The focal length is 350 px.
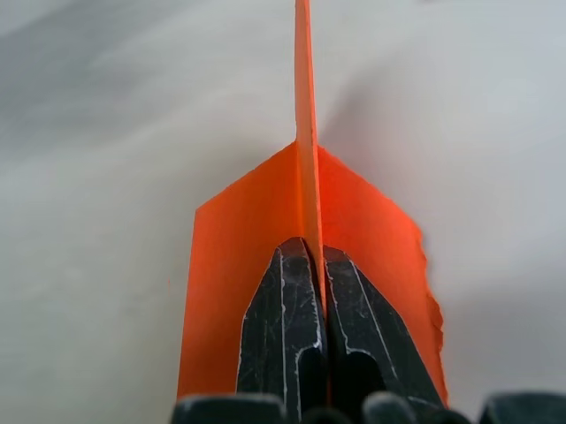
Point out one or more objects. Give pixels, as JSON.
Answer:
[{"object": "paper airplane", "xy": [301, 203]}]

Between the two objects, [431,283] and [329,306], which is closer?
[329,306]

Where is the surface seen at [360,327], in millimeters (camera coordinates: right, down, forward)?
(14, 21, 63)

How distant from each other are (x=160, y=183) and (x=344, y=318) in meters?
0.115

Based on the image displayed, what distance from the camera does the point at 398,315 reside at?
0.221 feet

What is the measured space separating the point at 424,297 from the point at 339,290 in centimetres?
5.8

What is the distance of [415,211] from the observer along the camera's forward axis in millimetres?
135

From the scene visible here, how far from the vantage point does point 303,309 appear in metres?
0.065

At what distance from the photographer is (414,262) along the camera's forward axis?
122 millimetres

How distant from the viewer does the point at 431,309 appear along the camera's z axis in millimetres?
112

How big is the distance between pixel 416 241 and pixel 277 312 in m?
0.081

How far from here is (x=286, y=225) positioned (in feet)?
0.351

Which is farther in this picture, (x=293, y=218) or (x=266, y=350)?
(x=293, y=218)

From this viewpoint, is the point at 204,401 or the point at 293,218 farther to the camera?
the point at 293,218

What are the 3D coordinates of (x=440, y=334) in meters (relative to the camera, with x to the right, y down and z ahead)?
(0.049, 0.039, 0.107)

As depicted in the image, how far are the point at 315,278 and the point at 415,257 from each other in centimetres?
6.3

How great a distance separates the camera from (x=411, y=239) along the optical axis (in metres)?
0.128

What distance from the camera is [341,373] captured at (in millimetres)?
61
